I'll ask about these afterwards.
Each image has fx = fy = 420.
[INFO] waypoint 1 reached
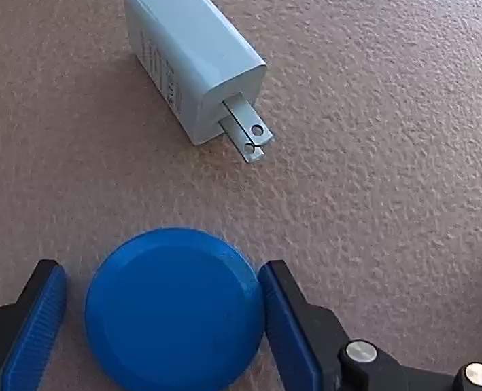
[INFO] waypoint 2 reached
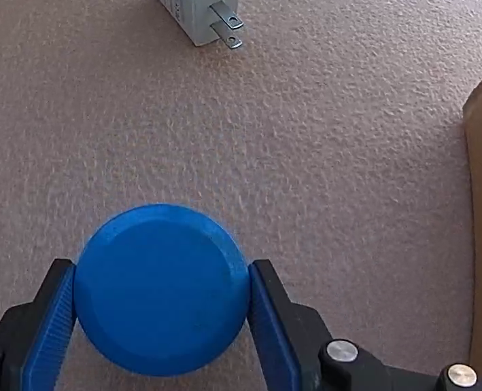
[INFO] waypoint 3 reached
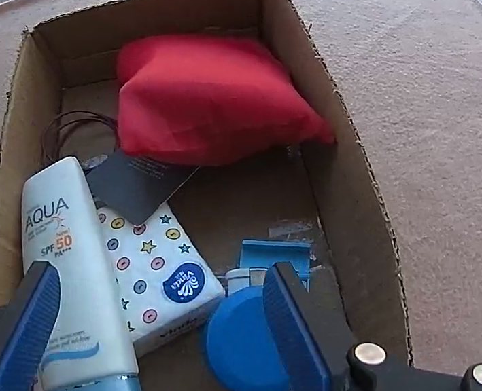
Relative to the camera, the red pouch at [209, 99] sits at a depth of 19.2 centimeters.
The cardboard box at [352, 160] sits 18.8 centimeters from the camera.
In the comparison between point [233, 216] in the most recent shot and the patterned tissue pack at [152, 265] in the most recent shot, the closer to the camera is the patterned tissue pack at [152, 265] in the most recent shot.
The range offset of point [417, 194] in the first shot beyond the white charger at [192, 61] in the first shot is 3.8 centimeters.
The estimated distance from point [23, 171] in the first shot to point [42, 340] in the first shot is 6.1 centimeters.
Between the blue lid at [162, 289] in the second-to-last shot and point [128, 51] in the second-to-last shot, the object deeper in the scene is point [128, 51] in the second-to-last shot.
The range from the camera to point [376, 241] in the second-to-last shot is 15.9 centimeters.
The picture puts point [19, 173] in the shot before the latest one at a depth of 15.7 centimeters.
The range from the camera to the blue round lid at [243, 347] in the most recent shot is 16.4 centimeters.
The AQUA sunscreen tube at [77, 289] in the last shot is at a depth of 16.0 centimeters.
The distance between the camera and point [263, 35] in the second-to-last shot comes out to 19.0 centimeters.
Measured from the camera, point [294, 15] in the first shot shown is 16.1 centimeters away.
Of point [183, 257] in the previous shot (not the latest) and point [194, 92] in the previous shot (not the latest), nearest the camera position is point [183, 257] in the previous shot (not the latest).
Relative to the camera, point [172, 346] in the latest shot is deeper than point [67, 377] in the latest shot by 5.6 centimeters.
